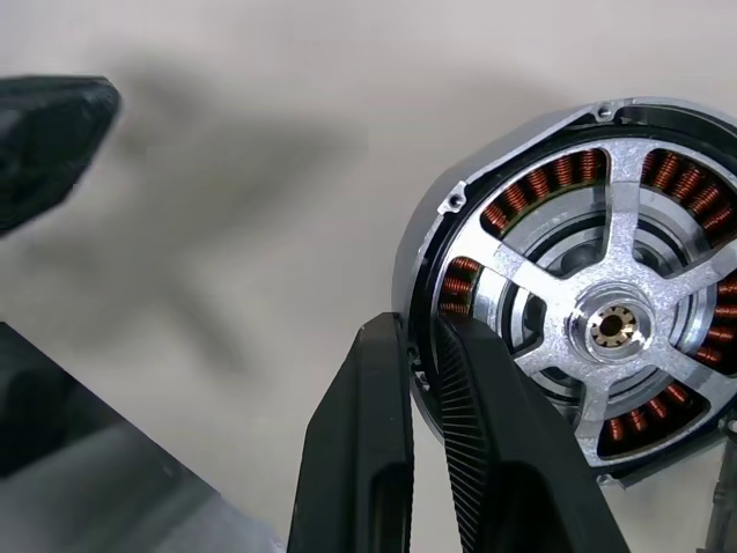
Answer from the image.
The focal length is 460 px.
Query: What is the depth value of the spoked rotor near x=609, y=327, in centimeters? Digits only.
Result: 9.3
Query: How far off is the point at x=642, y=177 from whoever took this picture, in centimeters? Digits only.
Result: 9.7
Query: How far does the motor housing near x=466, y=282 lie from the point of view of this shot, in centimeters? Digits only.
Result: 9.8
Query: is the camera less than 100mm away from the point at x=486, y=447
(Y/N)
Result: Y
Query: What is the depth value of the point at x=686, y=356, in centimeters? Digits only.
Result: 9.6
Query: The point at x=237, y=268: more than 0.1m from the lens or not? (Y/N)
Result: Y
